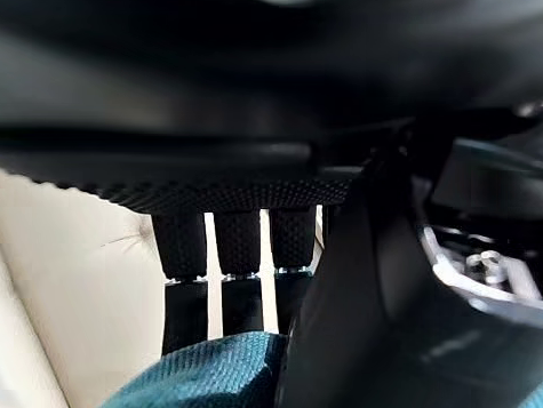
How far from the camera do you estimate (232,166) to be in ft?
0.215

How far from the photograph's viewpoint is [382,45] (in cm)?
5.0

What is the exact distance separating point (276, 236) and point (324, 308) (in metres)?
0.064

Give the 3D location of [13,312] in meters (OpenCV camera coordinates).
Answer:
(-0.391, 0.164, 0.507)

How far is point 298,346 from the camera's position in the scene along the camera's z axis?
7.1cm

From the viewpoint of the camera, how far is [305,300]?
71 millimetres

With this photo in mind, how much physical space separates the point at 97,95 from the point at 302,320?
0.056m

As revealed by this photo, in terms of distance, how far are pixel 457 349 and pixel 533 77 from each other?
41 millimetres

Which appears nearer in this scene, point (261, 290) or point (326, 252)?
point (326, 252)

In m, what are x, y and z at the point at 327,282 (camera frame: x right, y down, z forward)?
(0.011, 0.015, 0.065)

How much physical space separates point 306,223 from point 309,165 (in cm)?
5.7

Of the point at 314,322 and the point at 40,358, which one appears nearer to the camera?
the point at 314,322

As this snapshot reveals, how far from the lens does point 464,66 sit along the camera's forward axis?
52 mm

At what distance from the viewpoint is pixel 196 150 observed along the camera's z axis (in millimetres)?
62

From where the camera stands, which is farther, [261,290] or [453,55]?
[261,290]

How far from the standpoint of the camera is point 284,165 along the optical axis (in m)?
0.066

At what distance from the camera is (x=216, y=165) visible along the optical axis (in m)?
0.065

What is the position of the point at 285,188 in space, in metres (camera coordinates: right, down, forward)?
(0.003, -0.003, 0.078)

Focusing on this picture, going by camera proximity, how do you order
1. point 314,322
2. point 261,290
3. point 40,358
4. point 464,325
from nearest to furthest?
1. point 464,325
2. point 314,322
3. point 261,290
4. point 40,358

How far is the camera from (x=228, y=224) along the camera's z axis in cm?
12.5

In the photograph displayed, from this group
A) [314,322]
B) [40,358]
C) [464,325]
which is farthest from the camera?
[40,358]

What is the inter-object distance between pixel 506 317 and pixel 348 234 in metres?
0.026
